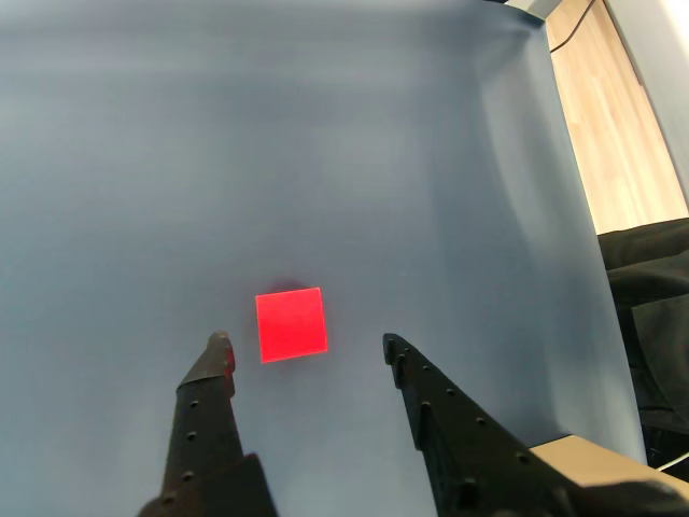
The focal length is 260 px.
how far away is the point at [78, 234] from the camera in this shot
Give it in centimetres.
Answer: About 17.1 centimetres
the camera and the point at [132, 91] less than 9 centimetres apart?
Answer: No
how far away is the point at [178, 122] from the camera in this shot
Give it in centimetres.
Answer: About 19.5 centimetres
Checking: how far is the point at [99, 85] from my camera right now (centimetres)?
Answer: About 18.8 centimetres
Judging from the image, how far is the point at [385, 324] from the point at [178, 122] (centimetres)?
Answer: About 21.6 centimetres
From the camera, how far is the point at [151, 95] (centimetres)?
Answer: About 19.4 centimetres
